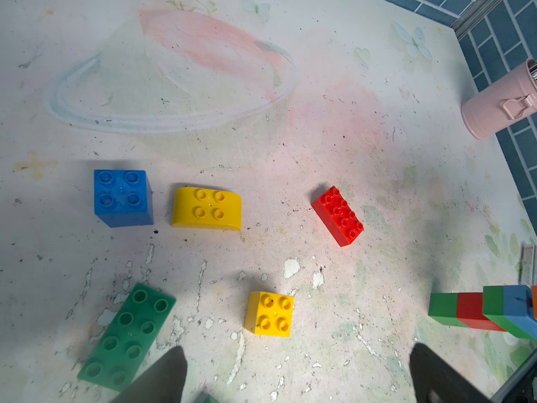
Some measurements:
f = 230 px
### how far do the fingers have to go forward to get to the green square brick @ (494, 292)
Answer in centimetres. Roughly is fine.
13 centimetres

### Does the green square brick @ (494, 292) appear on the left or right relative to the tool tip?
Right

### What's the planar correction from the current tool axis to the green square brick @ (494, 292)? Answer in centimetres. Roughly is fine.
22 centimetres right and 10 centimetres down

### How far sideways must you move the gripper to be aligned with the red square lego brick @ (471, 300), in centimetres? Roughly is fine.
21 centimetres right

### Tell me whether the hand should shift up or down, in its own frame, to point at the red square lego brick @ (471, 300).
Down

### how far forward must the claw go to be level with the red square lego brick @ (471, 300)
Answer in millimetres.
144 millimetres

